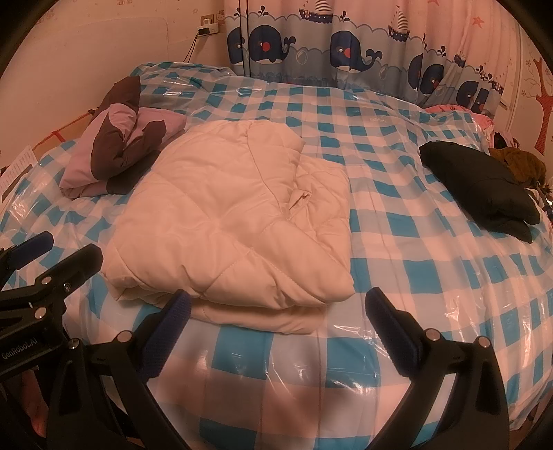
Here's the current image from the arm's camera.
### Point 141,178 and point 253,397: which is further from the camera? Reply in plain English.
Of point 141,178 and point 253,397, the one with the larger depth is point 141,178.

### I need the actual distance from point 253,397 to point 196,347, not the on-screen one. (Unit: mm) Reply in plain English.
distance from point 253,397 to point 196,347 is roughly 79 mm

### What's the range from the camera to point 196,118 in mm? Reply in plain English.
Point 196,118 lies at roughly 657 mm from the camera.

